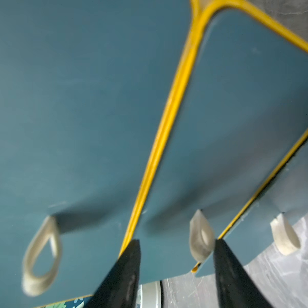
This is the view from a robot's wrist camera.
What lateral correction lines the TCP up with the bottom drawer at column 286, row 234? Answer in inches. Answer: 3.0 in to the right
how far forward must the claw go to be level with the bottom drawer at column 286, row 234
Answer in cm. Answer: 1.8 cm
